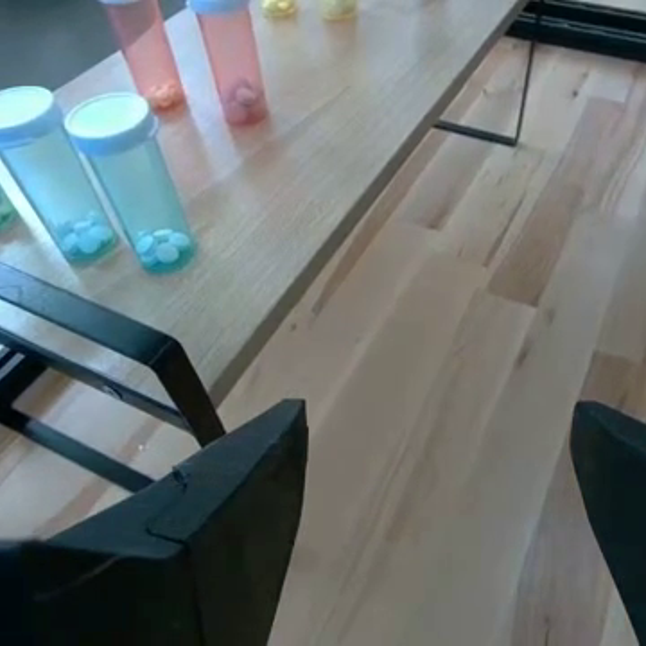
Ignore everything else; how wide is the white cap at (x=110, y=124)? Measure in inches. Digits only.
1.0
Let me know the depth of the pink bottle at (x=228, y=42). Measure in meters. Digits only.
0.254
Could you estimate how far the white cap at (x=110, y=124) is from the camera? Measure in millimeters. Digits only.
191
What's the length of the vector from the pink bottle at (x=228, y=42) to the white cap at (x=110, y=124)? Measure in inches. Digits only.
3.5
